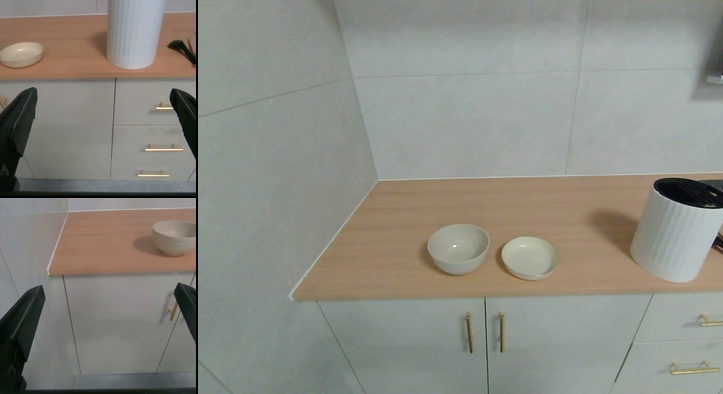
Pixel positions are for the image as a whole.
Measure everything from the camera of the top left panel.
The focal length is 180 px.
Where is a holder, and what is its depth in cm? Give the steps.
Position in the image: (135, 32)
Edge pixels: (107, 33), (160, 35)
Apparent size = sqrt((160 - 107)^2 + (35 - 33)^2) = 53 px
Physical size ≈ 13.1 cm
Depth = focal length * physical size / apparent size = 180 * 13.1 / 53 = 44.5 cm
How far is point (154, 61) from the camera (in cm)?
50.8
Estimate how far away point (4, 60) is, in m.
0.489
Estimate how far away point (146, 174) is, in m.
0.846
